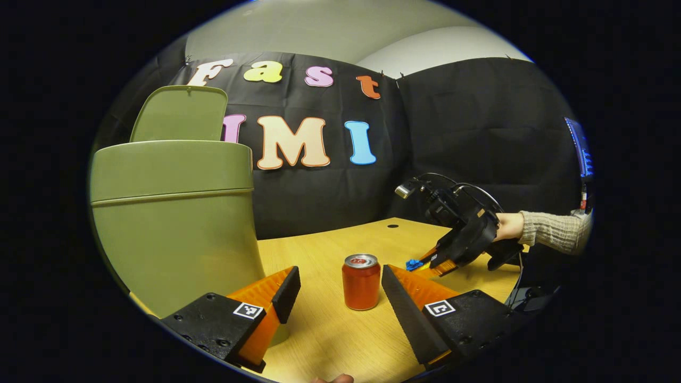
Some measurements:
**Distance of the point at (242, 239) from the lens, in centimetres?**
12.4

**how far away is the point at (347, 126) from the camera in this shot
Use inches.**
32.8

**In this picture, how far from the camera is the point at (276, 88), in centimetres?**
67.3

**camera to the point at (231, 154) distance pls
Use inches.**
4.4

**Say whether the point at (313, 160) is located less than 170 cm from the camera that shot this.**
yes

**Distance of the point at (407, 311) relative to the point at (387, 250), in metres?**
0.438

